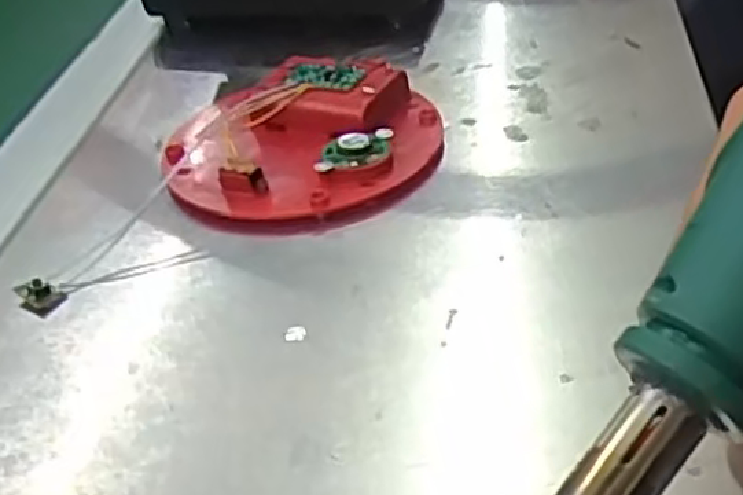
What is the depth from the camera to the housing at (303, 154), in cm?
39.0
